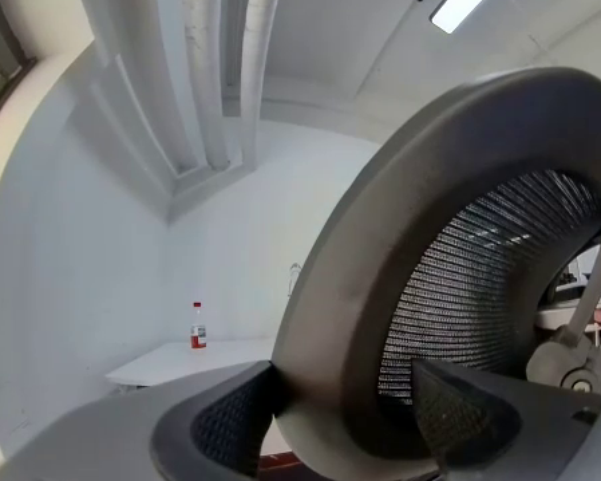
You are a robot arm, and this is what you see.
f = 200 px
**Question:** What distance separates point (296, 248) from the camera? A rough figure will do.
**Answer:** 135 cm

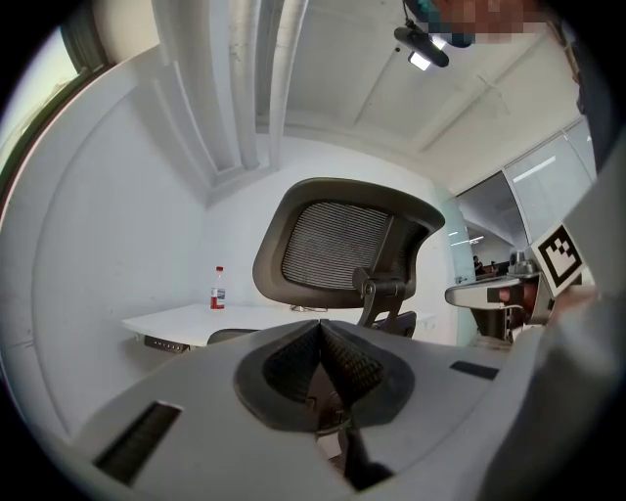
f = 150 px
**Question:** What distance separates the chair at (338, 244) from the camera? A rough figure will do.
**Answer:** 21 cm

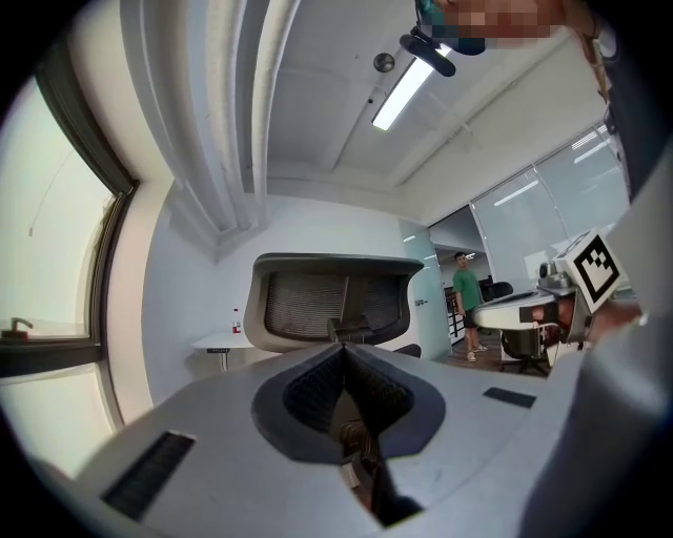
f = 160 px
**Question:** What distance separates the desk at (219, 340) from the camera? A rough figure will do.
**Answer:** 91 cm

